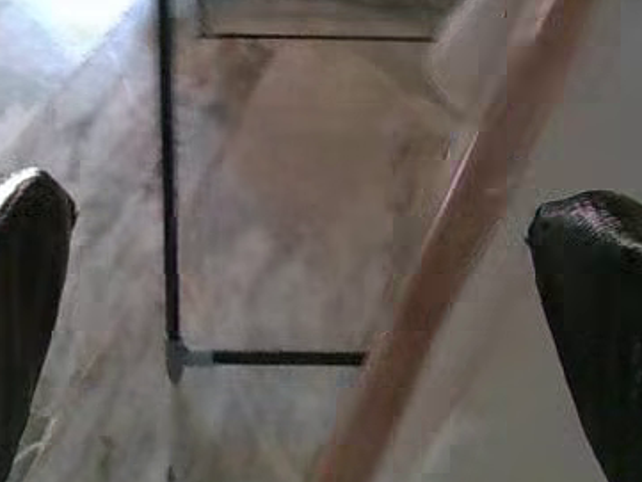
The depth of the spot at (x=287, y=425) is 87cm.
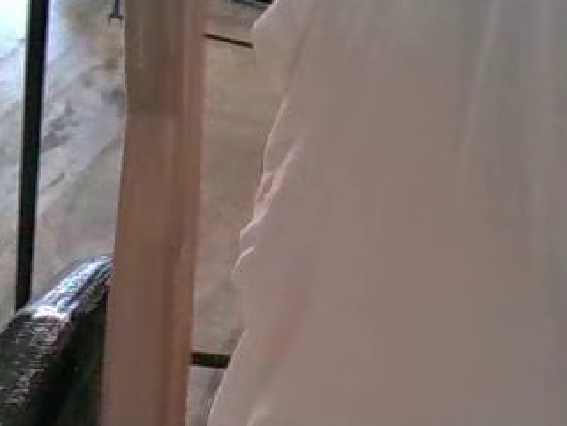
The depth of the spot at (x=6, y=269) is 91cm.
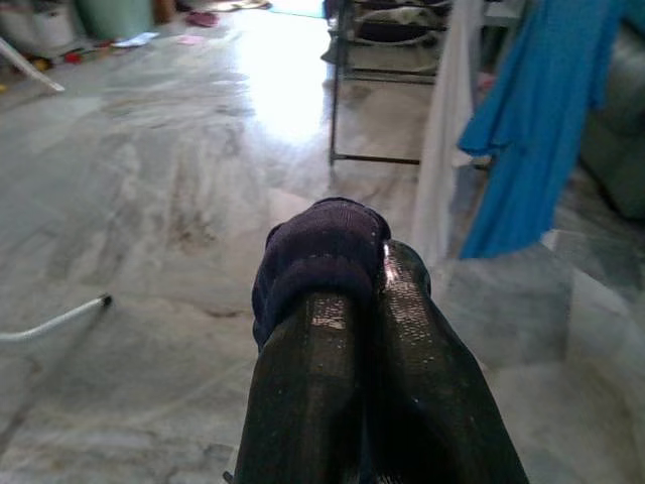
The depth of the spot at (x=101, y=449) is 81cm.
